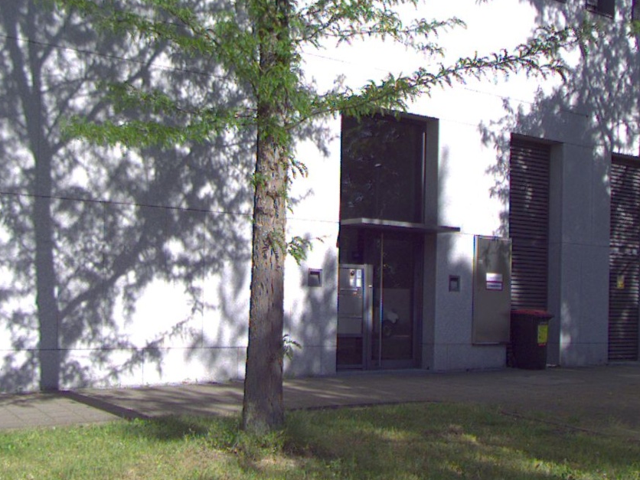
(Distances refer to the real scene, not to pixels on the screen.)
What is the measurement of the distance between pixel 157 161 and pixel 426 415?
494 cm

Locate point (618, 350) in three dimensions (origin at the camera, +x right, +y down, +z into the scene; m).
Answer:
(6.30, 2.28, 16.56)

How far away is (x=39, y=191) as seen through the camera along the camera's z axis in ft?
31.0

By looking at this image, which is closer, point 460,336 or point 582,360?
point 460,336

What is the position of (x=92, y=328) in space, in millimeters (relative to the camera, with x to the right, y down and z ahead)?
(-3033, 1127, 9764)

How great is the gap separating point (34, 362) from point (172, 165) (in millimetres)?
3208

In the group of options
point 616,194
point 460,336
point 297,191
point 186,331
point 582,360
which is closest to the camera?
point 186,331

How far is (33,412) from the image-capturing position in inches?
292

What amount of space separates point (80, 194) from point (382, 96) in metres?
5.43

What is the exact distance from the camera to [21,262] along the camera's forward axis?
30.5 ft

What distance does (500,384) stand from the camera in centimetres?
1094

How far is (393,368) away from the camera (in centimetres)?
1222

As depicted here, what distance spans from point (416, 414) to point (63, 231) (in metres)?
4.98

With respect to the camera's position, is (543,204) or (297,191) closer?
(297,191)

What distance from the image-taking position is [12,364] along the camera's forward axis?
917cm

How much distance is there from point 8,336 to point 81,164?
235cm

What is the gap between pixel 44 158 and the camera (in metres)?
9.52

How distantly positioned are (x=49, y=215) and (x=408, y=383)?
5369mm

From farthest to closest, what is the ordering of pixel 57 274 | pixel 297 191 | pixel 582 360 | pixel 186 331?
1. pixel 582 360
2. pixel 297 191
3. pixel 186 331
4. pixel 57 274

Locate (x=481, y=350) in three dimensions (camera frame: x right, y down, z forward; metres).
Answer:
(2.93, 1.95, 13.98)

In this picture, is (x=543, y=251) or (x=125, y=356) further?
(x=543, y=251)

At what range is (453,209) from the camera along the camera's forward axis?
13.7 metres

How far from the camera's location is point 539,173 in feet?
50.6
